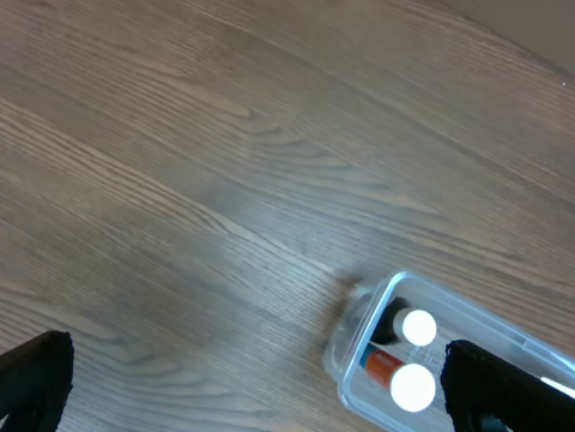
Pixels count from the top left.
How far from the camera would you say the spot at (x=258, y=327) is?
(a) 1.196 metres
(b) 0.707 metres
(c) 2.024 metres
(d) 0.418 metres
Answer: (d) 0.418 metres
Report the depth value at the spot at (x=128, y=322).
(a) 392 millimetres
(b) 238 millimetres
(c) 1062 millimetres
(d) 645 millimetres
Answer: (a) 392 millimetres
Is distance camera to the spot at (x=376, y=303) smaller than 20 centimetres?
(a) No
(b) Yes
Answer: (a) No
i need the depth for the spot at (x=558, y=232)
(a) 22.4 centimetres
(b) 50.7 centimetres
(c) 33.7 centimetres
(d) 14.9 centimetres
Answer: (b) 50.7 centimetres
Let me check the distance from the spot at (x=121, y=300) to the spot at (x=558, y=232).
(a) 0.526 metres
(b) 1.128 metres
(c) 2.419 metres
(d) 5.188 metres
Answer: (a) 0.526 metres
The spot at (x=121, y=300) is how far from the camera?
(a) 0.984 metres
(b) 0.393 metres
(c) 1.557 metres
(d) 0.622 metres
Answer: (b) 0.393 metres
